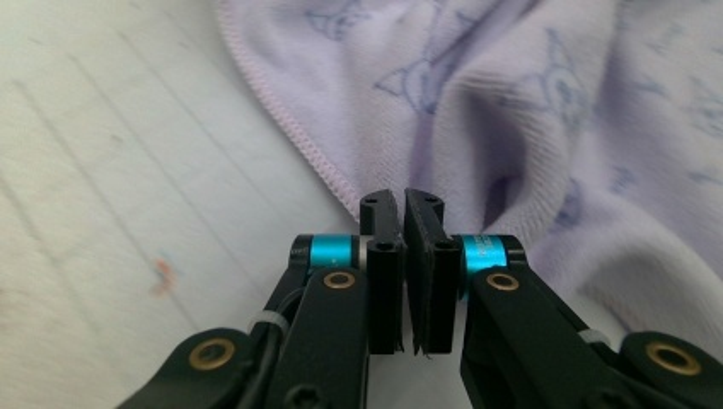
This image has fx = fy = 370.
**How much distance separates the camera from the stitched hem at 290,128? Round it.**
13 cm.

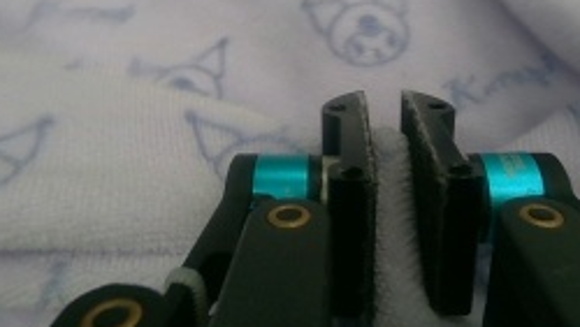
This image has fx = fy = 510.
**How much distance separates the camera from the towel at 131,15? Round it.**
15 cm.

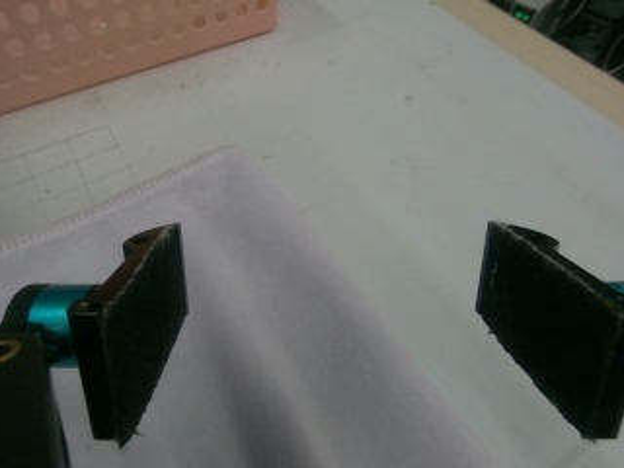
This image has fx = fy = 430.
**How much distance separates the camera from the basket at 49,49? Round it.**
24 cm.

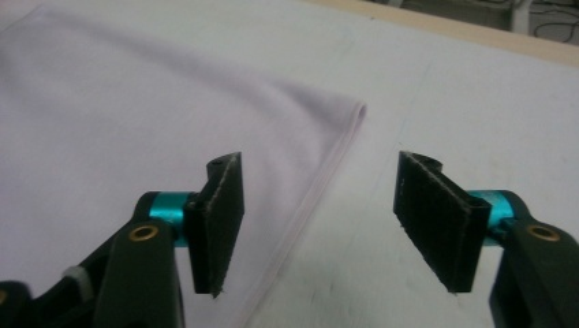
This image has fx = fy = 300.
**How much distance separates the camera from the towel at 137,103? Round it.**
23 cm.

